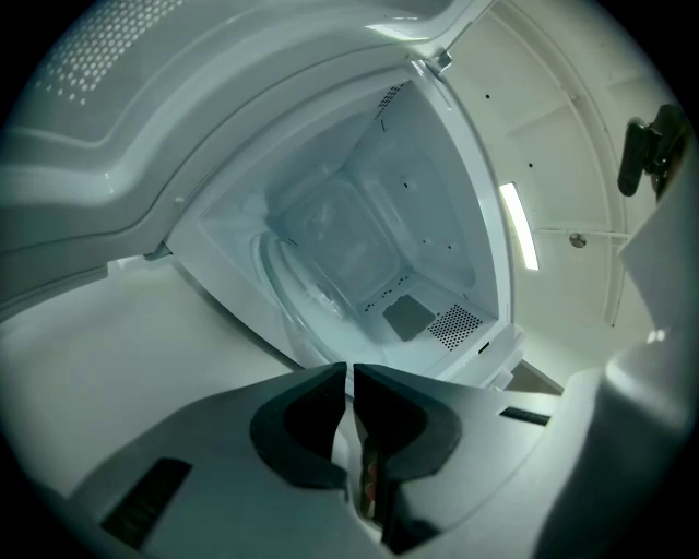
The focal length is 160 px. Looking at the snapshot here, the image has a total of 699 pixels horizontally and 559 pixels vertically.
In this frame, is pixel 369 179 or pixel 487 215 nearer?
pixel 487 215

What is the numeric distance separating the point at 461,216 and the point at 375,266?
25.1 centimetres

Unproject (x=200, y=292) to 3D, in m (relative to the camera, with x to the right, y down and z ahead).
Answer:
(-0.117, 0.009, 0.103)

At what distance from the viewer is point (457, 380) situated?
0.632 feet

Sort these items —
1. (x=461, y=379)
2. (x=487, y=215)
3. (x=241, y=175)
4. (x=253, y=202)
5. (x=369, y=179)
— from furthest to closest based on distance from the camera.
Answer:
(x=369, y=179) > (x=461, y=379) > (x=253, y=202) > (x=487, y=215) > (x=241, y=175)

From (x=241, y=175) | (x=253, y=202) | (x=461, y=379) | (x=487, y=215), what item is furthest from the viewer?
(x=461, y=379)

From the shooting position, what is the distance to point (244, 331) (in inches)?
4.77

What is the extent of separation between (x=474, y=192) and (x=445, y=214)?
72mm

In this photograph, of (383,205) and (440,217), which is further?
(383,205)

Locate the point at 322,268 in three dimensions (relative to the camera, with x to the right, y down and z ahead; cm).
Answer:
(-5.9, -2.8, 35.6)

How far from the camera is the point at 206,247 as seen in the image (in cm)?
7.9

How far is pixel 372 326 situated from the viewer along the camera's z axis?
1.089ft

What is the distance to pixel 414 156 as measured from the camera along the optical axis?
141 mm

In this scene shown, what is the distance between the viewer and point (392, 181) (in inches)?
9.02

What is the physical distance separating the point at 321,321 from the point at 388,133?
205 mm

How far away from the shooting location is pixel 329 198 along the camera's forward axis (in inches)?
12.44

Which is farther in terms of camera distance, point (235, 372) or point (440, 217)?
point (440, 217)

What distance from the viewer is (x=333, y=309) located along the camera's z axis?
0.221 metres

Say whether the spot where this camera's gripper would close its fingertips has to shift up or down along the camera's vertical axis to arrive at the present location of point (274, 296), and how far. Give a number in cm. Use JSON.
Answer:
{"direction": "up", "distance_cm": 4.3}

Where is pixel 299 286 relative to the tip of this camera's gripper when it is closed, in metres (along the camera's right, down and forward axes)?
(-0.060, -0.047, 0.058)

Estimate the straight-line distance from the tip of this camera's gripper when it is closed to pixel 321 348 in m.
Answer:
0.028

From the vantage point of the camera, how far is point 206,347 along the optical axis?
3.24 inches

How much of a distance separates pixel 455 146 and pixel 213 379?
22.8 centimetres

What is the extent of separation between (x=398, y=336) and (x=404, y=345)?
23mm

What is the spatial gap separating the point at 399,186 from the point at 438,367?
268 millimetres

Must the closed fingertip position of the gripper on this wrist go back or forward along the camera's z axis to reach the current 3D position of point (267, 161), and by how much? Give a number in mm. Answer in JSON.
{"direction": "back", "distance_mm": 30}

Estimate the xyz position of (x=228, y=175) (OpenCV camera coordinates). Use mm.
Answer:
(-64, -56, 67)
